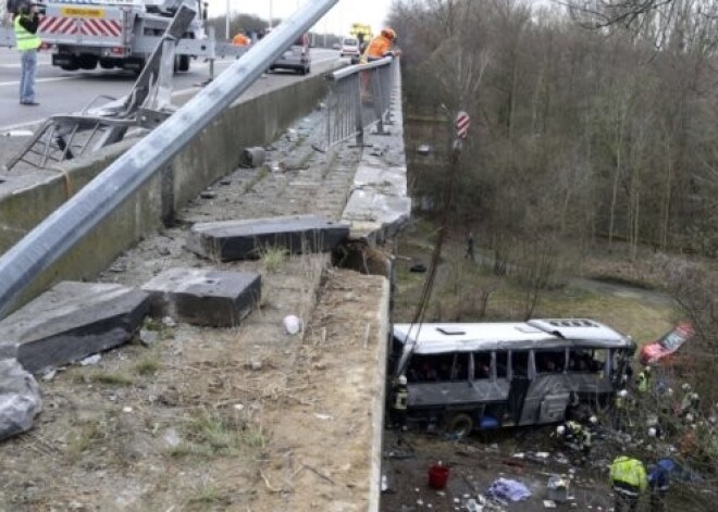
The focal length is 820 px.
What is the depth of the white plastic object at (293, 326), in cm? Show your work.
Edge pixels: (292, 314), (292, 335)
Actual size ≈ 10.1 cm
Size in the image = 335 − 314 = 21 px
Depth = focal length × actual size ÷ size in the image = 820 × 10.1 ÷ 21 = 394.4 cm
